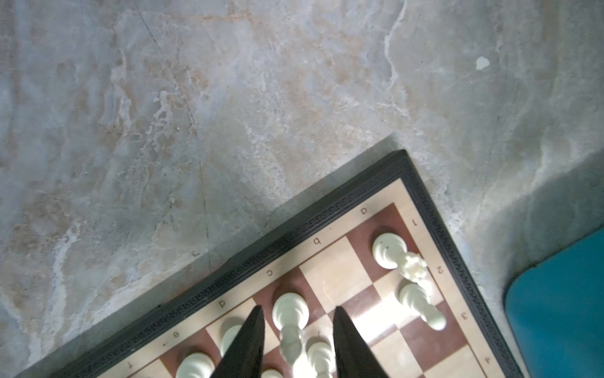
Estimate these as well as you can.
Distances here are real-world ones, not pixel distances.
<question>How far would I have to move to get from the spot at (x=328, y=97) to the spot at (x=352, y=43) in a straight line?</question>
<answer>0.032 metres</answer>
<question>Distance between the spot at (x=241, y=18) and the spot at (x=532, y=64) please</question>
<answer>0.177 metres</answer>
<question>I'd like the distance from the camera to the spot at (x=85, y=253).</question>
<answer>0.129 metres</answer>
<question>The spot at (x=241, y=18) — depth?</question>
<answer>0.122 metres</answer>
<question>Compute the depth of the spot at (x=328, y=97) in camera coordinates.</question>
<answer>0.127 metres</answer>
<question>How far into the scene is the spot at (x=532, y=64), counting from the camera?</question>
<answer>0.130 metres</answer>
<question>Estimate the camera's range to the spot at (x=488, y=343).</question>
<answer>0.128 metres</answer>
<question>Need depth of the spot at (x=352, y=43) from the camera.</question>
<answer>0.125 metres</answer>
